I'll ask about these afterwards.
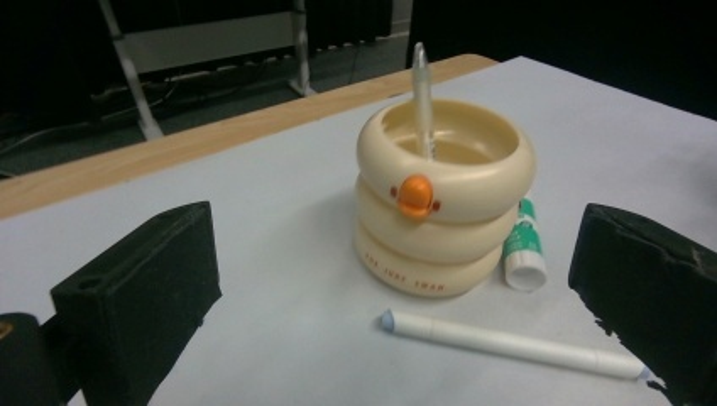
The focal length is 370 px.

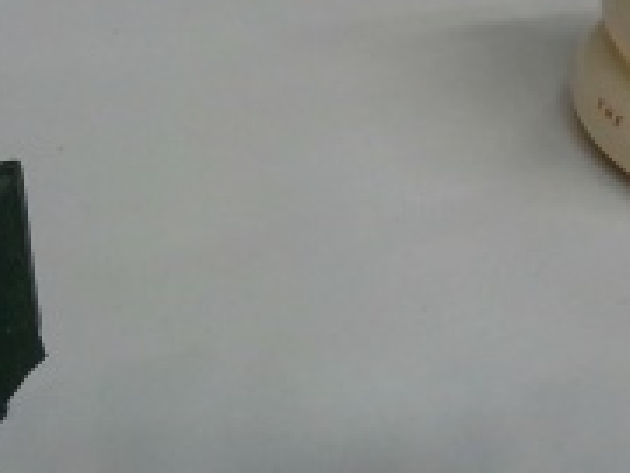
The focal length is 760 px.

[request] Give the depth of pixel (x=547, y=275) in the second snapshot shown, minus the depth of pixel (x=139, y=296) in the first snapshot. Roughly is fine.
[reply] 153 mm
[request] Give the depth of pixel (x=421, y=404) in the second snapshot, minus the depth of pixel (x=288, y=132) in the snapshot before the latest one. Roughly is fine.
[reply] -210 mm
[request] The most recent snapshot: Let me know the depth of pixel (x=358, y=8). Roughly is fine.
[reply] 308 mm
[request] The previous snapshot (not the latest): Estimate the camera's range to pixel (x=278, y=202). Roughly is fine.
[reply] 306 mm
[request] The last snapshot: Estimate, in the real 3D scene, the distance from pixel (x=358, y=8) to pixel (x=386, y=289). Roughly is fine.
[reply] 149 mm
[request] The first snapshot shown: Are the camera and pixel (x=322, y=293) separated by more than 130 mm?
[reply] Yes
